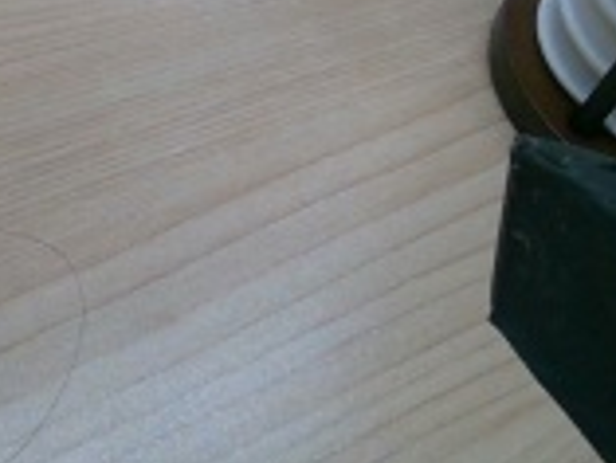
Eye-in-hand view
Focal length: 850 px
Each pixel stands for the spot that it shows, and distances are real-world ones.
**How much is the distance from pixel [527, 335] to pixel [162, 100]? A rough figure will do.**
Approximately 0.15 m.

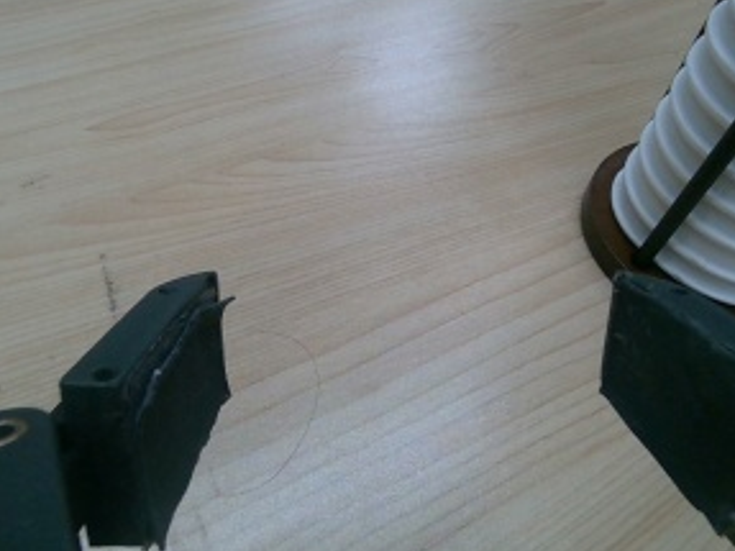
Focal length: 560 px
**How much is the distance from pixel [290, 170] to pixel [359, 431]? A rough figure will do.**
Approximately 0.13 m.

